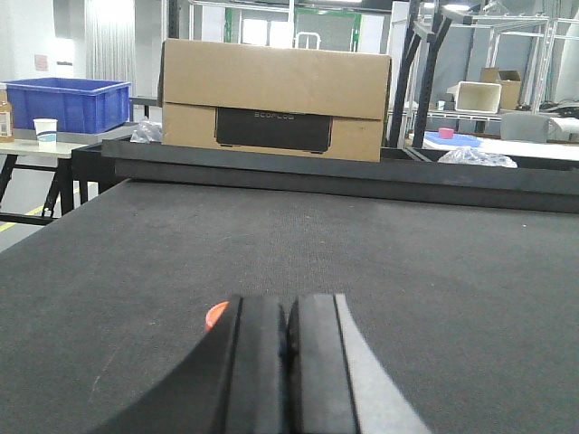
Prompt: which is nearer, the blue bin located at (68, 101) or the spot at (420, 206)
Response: The spot at (420, 206).

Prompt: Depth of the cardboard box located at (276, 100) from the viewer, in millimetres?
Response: 905 millimetres.

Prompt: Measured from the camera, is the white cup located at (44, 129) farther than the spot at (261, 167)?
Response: Yep.

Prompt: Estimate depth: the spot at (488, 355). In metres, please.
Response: 0.414 metres.

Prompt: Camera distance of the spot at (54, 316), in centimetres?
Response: 42.9 centimetres.

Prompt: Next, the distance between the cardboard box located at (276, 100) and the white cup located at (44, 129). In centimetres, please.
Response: 80.9 centimetres.

